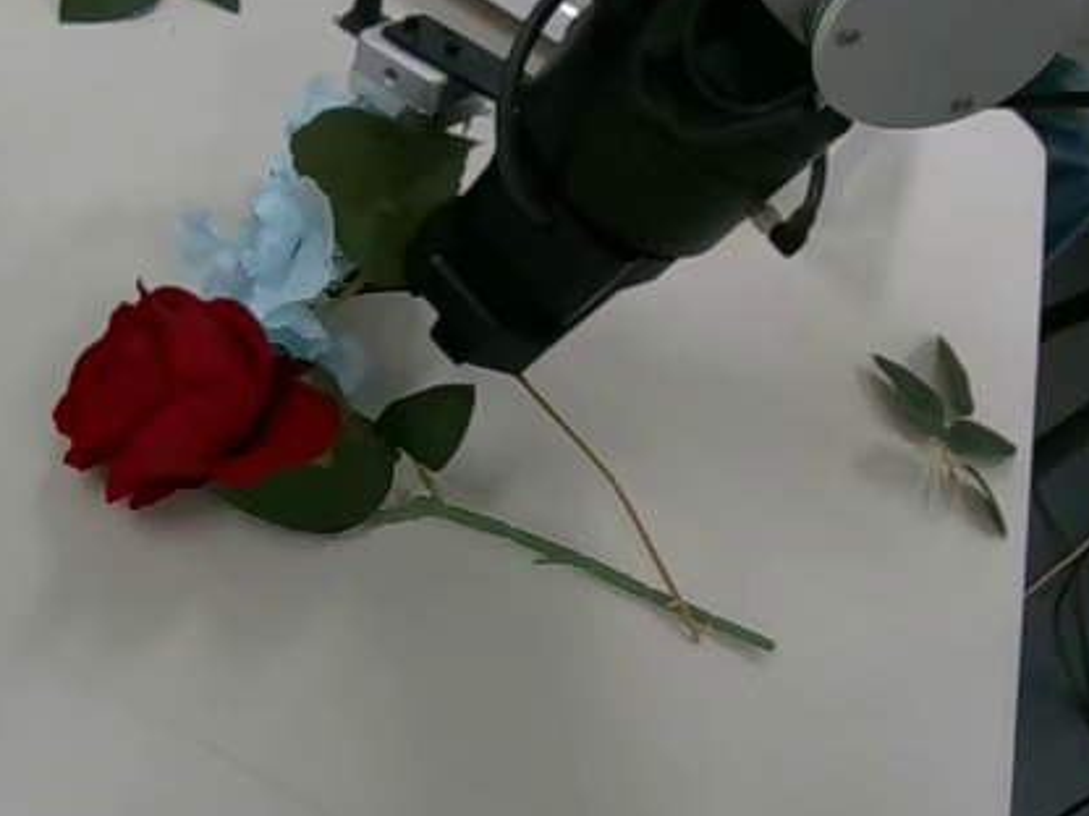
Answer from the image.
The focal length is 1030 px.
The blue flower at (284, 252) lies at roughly 39.9 cm from the camera.
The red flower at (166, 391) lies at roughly 34.5 cm from the camera.
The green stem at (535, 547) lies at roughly 44.6 cm from the camera.
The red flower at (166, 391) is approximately 7.8 cm in width.
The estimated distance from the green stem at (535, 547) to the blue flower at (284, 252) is 16.2 cm.
